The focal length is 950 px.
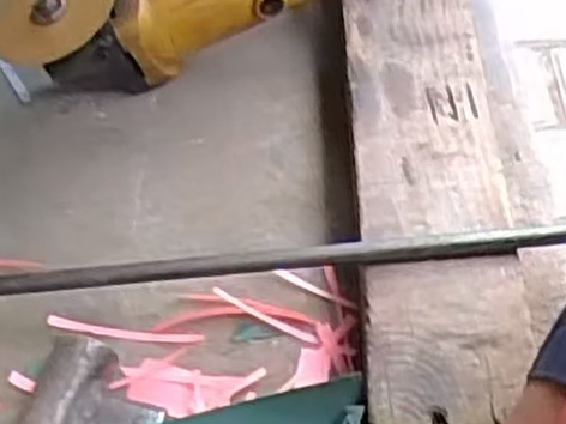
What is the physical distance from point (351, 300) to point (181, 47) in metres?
0.253

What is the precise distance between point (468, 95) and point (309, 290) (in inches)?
7.00

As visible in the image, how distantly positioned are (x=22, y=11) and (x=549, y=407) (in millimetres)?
547

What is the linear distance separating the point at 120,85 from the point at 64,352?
0.265m

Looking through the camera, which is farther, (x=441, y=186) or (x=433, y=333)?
(x=441, y=186)

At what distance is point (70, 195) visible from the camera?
2.331 ft

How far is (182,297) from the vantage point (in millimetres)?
639

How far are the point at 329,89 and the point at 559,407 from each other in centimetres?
46.7

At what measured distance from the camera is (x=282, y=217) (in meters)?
0.684

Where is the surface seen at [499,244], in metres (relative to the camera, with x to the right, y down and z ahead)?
(0.131, 0.020, 0.570)

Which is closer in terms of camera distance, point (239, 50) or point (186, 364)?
point (186, 364)

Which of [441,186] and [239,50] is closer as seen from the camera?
[441,186]

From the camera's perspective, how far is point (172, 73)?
769 millimetres

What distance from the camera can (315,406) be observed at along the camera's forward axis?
53.2 cm

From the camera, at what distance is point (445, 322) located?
547 mm

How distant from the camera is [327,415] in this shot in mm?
529

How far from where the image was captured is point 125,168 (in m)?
0.721

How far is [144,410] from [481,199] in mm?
247

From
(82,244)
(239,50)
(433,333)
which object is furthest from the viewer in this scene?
(239,50)

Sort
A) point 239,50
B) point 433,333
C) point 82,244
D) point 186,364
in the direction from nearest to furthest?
point 433,333 → point 186,364 → point 82,244 → point 239,50

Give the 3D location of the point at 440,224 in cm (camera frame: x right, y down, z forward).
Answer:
(9.8, 0.8, 58.7)

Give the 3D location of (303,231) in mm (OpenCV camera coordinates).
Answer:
(15, 14, 676)

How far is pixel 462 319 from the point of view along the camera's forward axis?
0.547m
